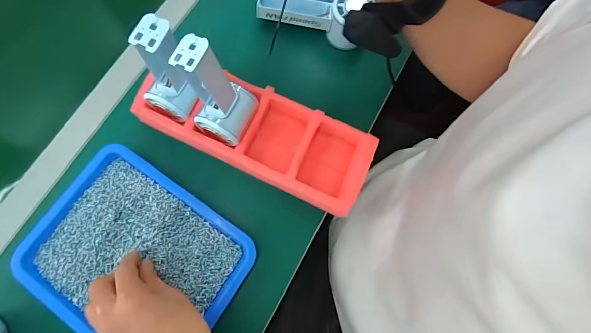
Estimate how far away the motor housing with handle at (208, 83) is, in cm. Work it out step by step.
Edges: (174, 49), (244, 132)
Actual size ≈ 10.9 cm
Size in the image = √((244 − 174)² + (132 − 49)²) = 109 px
Focal length ≈ 340 px
Depth = focal length × actual size / size in the image = 340 × 10.9 / 109 = 34.0 cm
